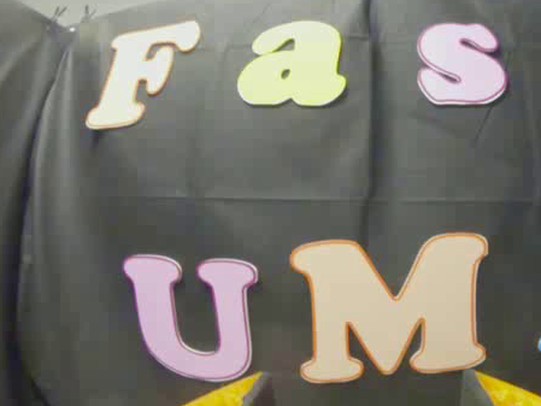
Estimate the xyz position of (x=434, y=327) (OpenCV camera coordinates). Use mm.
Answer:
(277, 251, 614)

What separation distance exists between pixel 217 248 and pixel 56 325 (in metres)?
0.505

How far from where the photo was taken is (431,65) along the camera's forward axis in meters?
0.716

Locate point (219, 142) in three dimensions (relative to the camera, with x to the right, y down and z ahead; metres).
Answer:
(-0.106, -0.137, 0.787)

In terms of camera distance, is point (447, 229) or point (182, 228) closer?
point (447, 229)

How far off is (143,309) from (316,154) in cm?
49.3

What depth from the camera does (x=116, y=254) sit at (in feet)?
2.641

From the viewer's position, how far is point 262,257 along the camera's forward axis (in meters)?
0.716

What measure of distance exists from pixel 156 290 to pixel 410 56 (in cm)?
74.7

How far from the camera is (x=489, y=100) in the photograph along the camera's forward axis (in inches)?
26.57

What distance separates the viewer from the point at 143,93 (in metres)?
0.875

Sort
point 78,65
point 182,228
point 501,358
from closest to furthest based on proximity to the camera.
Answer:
point 501,358, point 182,228, point 78,65

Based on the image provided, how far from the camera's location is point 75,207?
2.812 ft

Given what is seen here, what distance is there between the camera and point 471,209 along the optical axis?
640 millimetres

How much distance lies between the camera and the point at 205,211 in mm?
764

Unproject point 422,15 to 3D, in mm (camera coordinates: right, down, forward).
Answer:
(308, -494, 748)

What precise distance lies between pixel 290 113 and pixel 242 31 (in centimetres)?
29.2

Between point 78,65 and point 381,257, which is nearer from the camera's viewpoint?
point 381,257

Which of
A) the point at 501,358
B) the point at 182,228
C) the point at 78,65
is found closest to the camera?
the point at 501,358

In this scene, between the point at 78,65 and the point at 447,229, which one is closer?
the point at 447,229

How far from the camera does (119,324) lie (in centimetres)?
77.6

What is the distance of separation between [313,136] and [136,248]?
444mm

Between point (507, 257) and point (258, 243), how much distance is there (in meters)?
0.459
